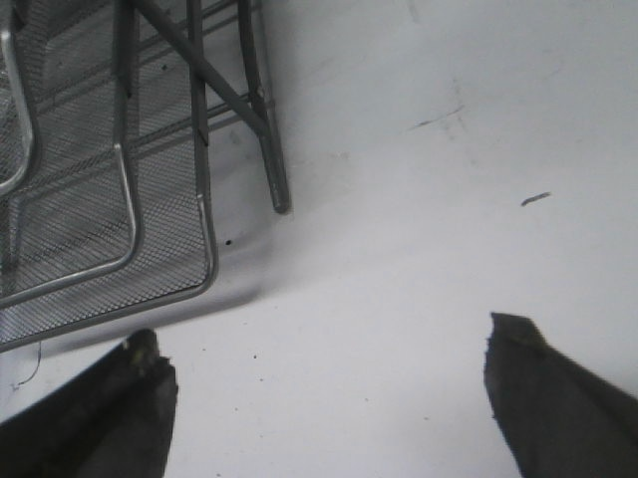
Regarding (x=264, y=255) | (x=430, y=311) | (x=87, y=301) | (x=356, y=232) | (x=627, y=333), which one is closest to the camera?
(x=627, y=333)

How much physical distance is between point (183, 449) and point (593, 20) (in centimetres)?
36.0

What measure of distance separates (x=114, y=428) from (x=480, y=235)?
229mm

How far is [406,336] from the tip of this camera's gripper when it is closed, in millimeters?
170

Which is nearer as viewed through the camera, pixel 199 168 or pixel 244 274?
pixel 199 168

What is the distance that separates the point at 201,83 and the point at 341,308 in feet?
0.538

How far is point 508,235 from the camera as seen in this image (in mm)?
269

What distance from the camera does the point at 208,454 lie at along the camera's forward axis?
308 mm

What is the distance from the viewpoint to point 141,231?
244mm

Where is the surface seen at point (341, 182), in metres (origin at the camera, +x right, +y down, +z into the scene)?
(0.017, -0.030, 0.327)

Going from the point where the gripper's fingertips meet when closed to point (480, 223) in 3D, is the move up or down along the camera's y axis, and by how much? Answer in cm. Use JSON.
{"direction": "up", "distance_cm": 3.4}

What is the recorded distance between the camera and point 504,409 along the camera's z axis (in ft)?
0.346

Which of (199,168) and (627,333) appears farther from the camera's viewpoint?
(199,168)

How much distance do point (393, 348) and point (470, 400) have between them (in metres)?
0.048

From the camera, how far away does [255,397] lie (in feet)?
1.001

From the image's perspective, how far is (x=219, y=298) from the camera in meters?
0.341

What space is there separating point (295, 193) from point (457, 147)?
0.111 meters

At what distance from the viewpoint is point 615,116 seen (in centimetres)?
26.5

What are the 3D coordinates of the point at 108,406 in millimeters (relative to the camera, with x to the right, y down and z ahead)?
(-37, 32, 89)

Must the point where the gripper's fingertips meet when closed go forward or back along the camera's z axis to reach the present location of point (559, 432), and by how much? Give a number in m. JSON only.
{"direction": "back", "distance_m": 0.032}

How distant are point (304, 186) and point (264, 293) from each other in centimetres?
7.8

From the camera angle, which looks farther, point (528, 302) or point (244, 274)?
point (244, 274)

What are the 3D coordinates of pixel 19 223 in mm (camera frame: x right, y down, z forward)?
(-272, -4, 455)

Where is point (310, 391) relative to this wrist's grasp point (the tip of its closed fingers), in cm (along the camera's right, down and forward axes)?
(-0.6, 6.5, 17.5)

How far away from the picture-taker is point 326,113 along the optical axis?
351mm

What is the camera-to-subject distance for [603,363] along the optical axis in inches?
9.16

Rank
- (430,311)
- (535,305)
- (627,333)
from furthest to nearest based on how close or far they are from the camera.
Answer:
(430,311) → (535,305) → (627,333)
